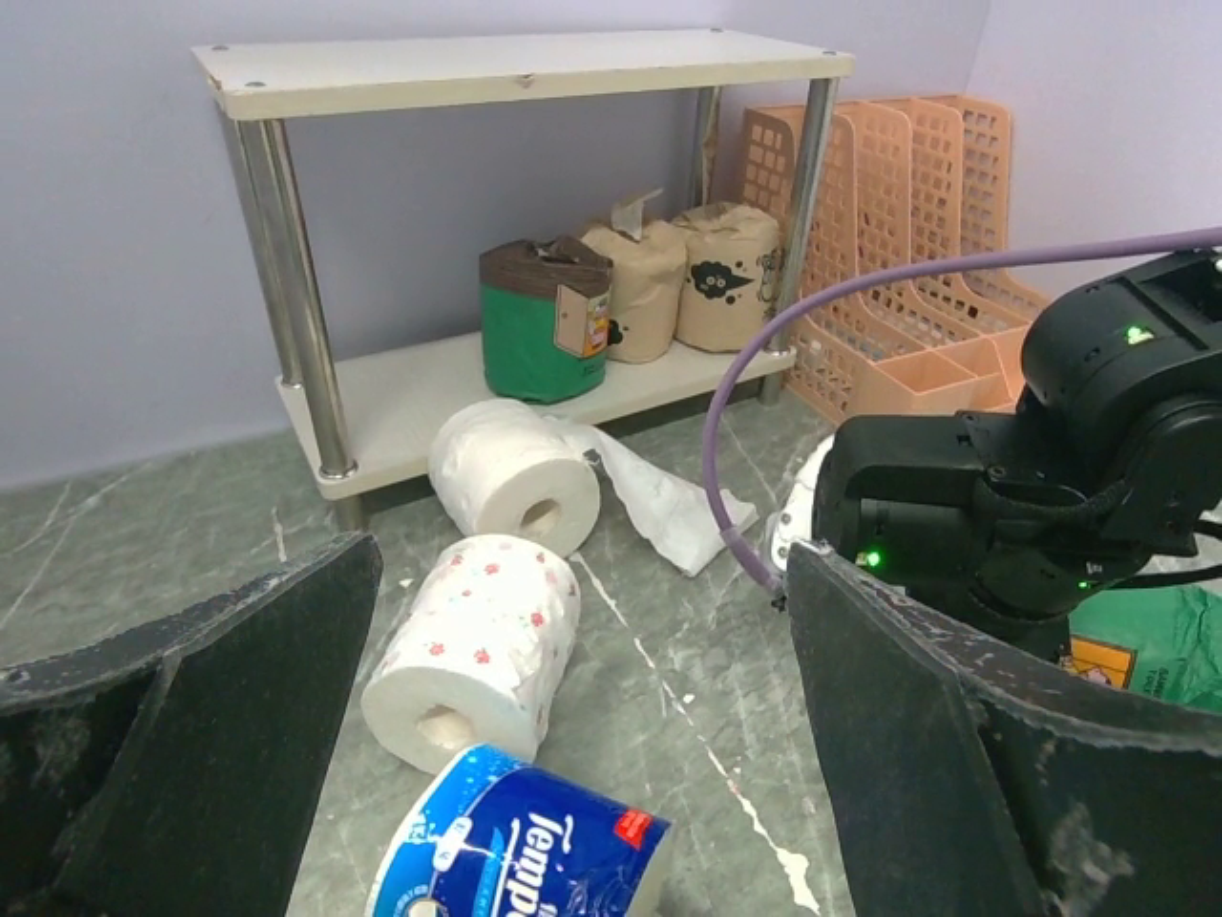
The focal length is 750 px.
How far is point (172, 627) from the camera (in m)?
0.095
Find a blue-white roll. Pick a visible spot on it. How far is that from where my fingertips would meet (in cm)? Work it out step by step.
Where the fingertips would meet: at (616, 558), depth ≈ 14.9 cm
Blue-white roll: at (516, 851), depth ≈ 33.0 cm
Forward = object depth - fingertip depth = 33.0 - 14.9 = 18.1 cm
Right of the fingertips ≈ -4.3 cm
Down from the fingertips ≈ 15.3 cm
Straight-line distance = √(forward² + right² + down²) = √(18.1² + (-4.3)² + 15.3²) = 24.1 cm
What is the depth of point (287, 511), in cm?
66.1
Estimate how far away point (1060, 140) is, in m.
0.839
